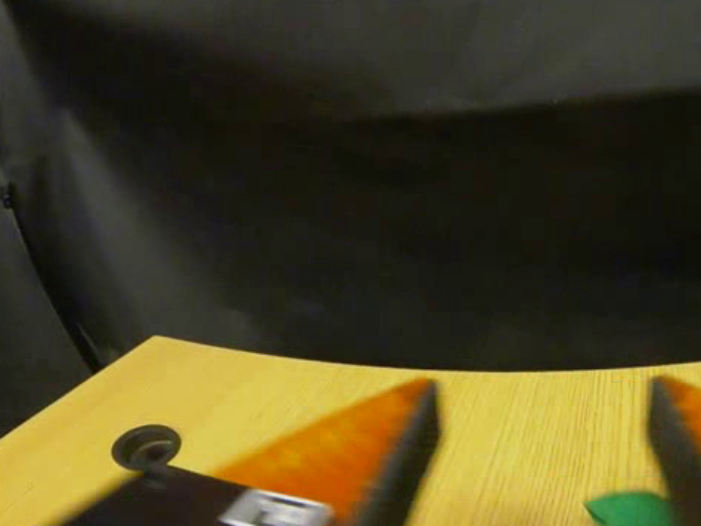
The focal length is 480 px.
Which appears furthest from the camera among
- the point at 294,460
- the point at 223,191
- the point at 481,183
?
the point at 223,191

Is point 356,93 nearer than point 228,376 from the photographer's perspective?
Yes

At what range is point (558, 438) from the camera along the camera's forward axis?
0.22 metres

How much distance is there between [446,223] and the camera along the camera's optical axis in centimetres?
25.2

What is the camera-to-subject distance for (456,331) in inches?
11.60

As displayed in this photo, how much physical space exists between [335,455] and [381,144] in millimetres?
173

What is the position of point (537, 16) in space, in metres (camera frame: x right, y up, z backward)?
(0.068, 0.111, -0.153)

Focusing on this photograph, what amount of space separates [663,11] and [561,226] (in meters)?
0.13

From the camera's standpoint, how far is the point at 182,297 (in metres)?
0.43

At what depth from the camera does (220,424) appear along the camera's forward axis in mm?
331

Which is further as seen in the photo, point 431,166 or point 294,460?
point 431,166

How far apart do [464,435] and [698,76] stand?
0.778 feet

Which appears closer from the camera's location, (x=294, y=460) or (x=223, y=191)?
(x=294, y=460)

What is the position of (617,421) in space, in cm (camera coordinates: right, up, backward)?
(12.6, -10.2, -21.0)

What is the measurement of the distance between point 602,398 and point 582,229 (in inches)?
4.36

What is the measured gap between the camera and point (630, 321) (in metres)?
0.23

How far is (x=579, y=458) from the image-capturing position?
0.20 metres

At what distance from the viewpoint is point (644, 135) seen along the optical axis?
0.16 metres

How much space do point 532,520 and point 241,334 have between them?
0.30 meters

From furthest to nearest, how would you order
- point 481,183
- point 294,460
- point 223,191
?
point 223,191, point 481,183, point 294,460

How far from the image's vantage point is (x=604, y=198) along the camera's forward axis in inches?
7.66

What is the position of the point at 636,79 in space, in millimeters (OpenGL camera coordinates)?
(106, 80, -143)

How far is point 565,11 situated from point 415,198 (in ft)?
0.44
